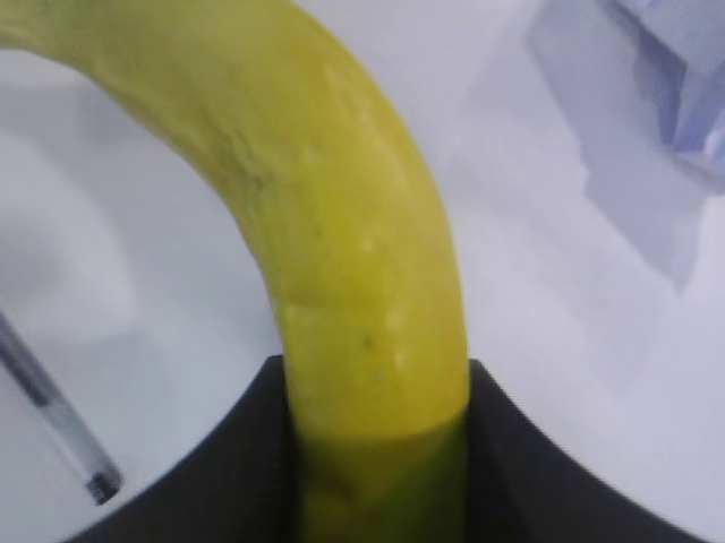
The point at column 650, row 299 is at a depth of 21.0 cm.
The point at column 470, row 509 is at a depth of 8.3 cm.
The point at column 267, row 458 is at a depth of 8.0 cm.
